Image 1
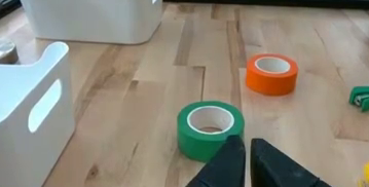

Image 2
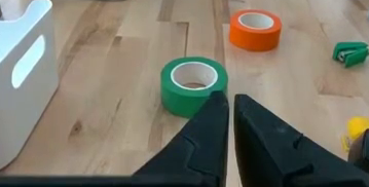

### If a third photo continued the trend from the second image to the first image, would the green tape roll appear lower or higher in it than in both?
Lower

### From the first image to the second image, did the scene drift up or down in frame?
Up

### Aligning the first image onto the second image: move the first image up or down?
Up

